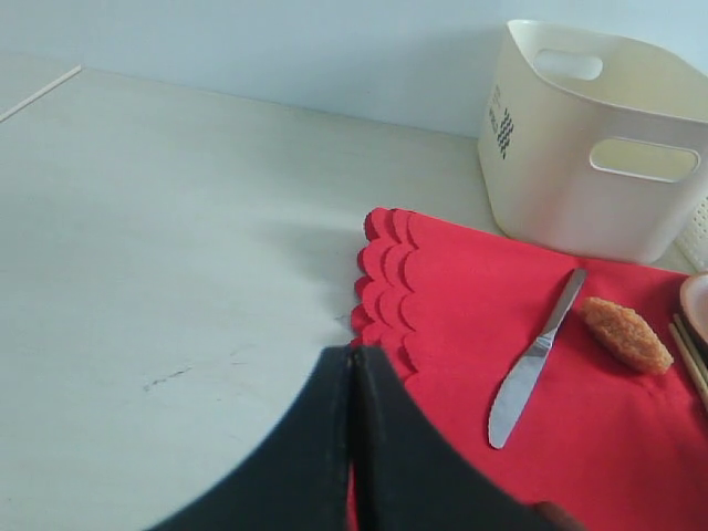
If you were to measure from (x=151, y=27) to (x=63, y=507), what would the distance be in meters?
0.54

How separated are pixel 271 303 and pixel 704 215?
0.40 metres

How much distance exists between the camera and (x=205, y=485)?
0.28 m

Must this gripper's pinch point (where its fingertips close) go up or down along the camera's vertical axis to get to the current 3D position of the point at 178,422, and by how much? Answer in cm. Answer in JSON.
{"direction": "down", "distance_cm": 6.9}

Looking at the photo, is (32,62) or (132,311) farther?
(32,62)

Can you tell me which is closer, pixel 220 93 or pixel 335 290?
pixel 335 290

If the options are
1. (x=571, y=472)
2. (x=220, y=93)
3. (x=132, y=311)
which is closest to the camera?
(x=571, y=472)

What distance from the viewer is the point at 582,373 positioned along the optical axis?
37.2cm

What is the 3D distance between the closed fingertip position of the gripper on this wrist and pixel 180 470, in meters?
0.20

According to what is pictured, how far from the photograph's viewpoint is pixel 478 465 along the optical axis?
0.31 m

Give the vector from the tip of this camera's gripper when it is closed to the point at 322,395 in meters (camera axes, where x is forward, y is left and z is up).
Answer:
(-0.028, 0.007, 0.006)

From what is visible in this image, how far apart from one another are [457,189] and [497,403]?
0.27 metres

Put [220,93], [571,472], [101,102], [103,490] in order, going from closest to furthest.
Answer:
[103,490] < [571,472] < [101,102] < [220,93]

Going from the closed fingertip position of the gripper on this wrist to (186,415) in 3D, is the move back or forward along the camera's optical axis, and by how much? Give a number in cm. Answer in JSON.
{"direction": "forward", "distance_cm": 18.9}

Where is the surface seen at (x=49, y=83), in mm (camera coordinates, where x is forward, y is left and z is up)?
(625, 344, 179)

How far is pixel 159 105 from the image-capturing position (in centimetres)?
62.3

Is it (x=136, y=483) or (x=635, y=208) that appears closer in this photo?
(x=136, y=483)

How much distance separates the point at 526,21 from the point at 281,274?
1.275ft

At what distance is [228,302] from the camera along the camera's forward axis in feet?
1.26

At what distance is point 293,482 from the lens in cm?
6.7

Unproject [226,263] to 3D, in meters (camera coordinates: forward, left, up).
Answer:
(0.417, 0.096, -0.017)

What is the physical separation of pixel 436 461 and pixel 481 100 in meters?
0.62

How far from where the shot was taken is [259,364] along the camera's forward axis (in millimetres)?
344

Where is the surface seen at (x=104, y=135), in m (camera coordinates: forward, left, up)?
(0.549, 0.248, 0.106)

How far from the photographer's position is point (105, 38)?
2.135 ft

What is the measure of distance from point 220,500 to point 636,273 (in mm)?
474

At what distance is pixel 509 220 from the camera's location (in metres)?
0.50
